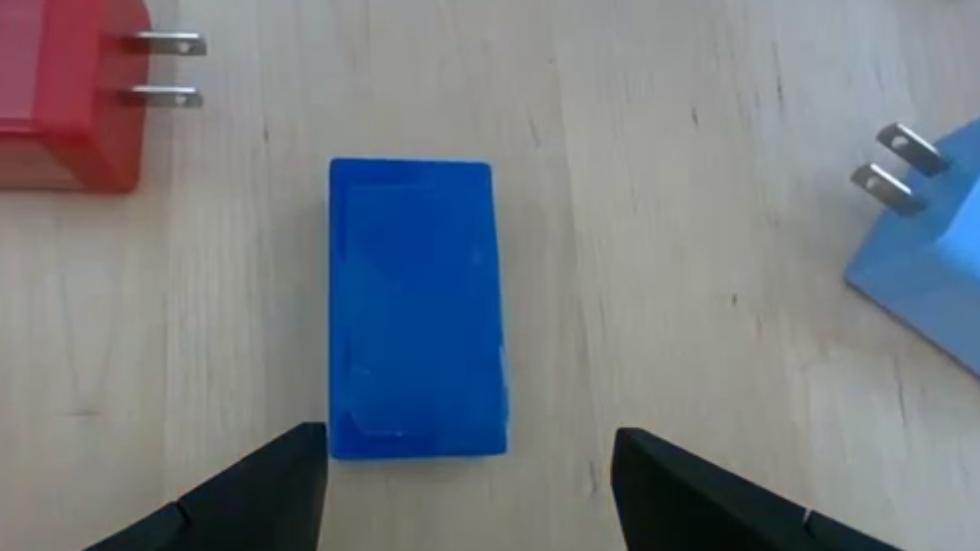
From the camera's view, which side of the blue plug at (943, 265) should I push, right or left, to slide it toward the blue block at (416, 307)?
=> right
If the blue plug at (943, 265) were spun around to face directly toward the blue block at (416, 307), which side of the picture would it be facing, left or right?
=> left
